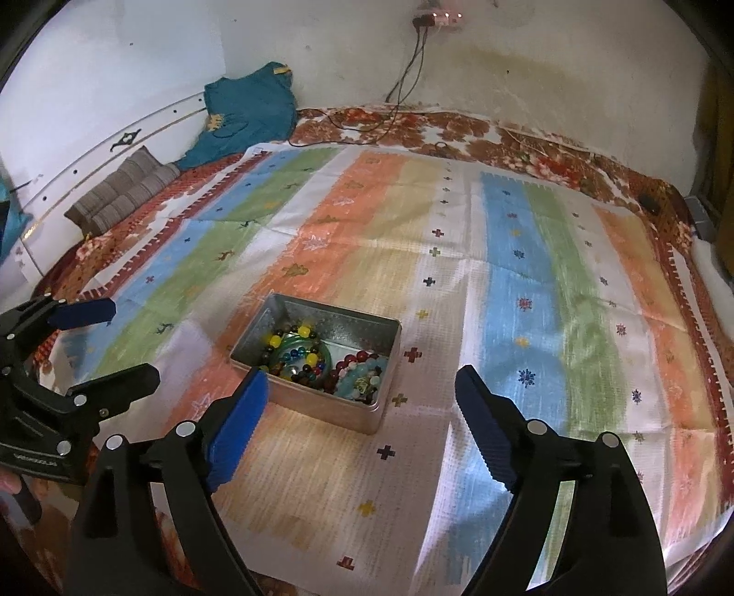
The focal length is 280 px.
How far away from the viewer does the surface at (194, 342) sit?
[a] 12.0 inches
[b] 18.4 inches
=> a
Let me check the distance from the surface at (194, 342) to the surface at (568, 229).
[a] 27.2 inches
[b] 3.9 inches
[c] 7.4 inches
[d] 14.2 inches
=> a
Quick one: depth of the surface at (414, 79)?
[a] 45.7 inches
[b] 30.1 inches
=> b
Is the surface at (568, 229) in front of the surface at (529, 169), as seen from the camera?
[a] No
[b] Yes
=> b
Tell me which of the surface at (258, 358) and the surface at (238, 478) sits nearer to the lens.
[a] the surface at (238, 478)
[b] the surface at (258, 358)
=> a
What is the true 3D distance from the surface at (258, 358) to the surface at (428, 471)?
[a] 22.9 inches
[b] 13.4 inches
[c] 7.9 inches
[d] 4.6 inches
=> c
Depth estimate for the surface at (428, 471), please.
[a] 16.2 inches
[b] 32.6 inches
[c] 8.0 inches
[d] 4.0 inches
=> c
